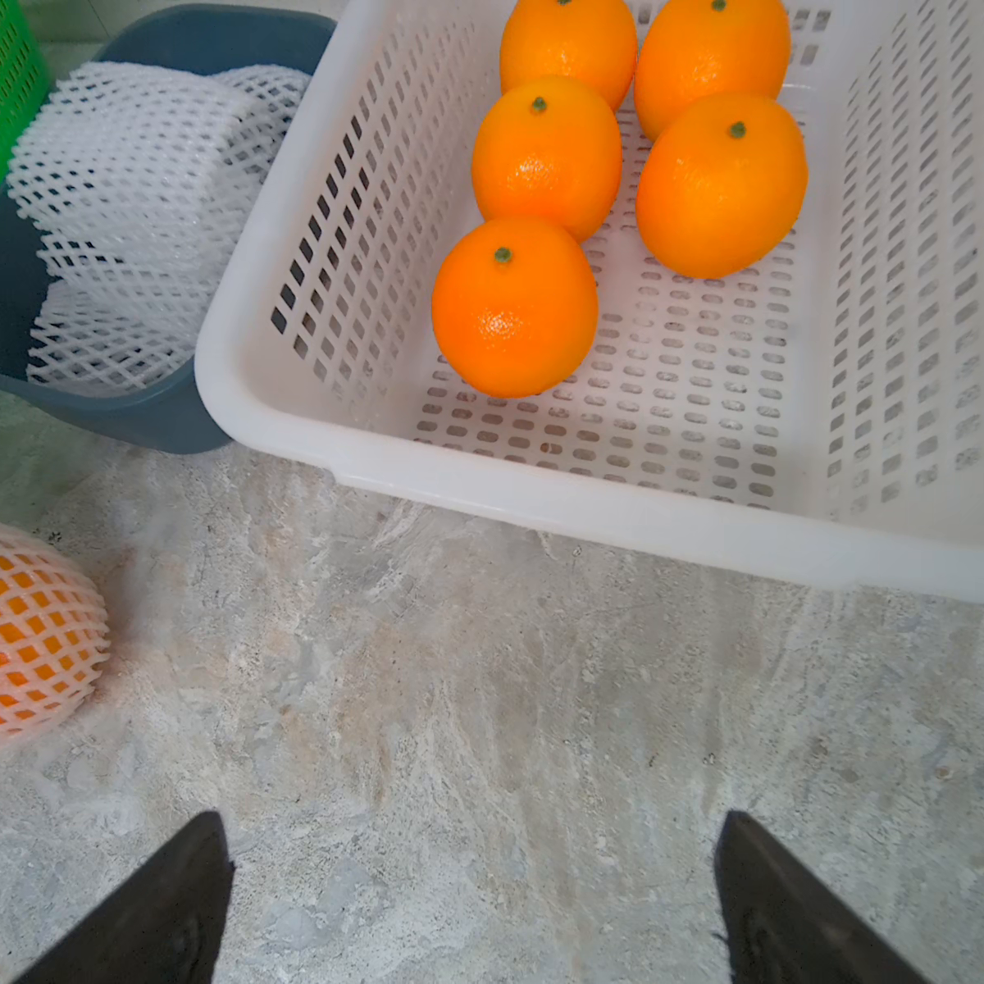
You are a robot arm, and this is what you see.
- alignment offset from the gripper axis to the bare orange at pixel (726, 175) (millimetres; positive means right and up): 114, 106
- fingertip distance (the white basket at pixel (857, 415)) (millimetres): 229
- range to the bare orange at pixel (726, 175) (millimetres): 244
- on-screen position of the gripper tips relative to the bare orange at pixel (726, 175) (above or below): below
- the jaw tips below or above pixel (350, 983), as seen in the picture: above
